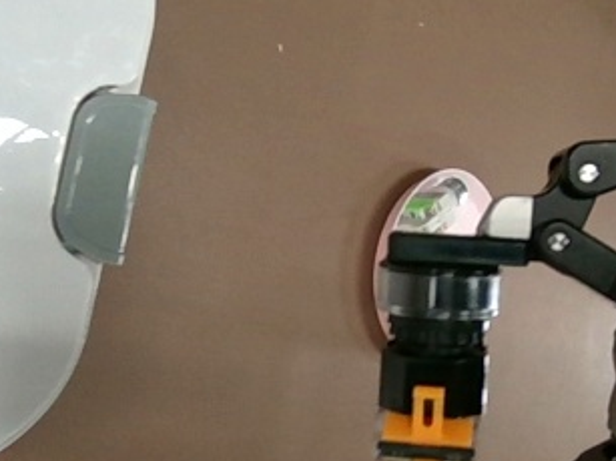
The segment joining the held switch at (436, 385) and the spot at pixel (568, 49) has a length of 29.3 inches.
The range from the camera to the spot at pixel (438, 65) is 27.1 inches.
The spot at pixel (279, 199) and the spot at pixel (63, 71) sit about 11.5 inches from each other.
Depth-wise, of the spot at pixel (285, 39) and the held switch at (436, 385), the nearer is the held switch at (436, 385).
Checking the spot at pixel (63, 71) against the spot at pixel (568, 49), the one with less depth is the spot at pixel (63, 71).
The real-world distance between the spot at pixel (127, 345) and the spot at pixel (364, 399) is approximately 9.5 inches.
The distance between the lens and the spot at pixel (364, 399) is 25.9 inches.
